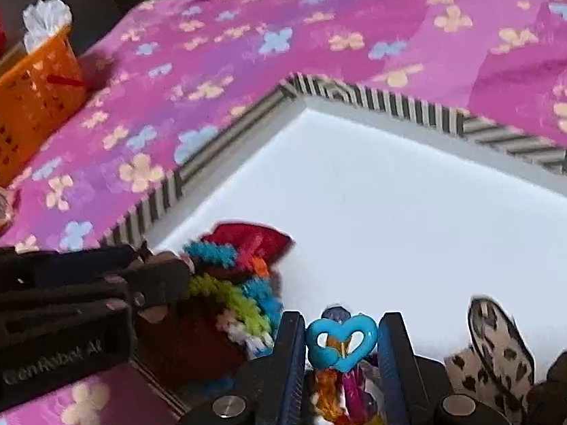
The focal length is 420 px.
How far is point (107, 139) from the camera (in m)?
0.419
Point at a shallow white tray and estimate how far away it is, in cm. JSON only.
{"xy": [406, 217], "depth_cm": 24.6}
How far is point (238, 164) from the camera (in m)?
0.311
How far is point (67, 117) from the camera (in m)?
0.497
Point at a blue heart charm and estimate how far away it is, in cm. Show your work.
Location: (323, 358)
Edges: (340, 322), (345, 372)
Span in the image = sqrt((345 - 340)**2 + (372 - 322)**2) = 50 px
Physical span ~ 1.5 cm
Depth = focal length * physical span / span in the image = 420 * 1.5 / 50 = 12.6 cm
